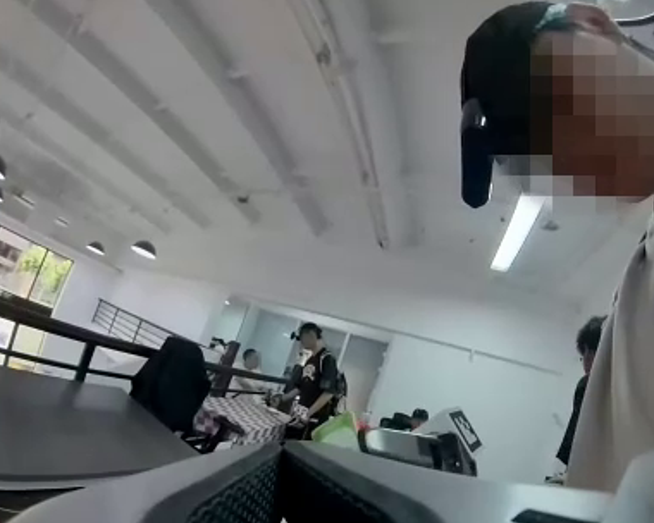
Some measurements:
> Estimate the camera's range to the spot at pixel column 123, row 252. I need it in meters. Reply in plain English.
Close to 5.69 meters.
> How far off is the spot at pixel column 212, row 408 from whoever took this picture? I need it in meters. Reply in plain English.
Approximately 1.47 meters.
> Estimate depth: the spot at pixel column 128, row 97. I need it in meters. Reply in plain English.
Roughly 2.36 meters from the viewpoint.
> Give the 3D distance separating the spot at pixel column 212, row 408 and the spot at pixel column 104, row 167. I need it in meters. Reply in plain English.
roughly 4.53 meters
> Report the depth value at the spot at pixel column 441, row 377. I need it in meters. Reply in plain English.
2.89 meters from the camera.
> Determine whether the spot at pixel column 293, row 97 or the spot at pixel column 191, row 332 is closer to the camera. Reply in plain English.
The spot at pixel column 293, row 97.
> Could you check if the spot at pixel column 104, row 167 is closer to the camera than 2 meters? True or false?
false
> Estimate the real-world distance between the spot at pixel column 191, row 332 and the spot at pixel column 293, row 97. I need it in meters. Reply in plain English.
4.25 meters or so.
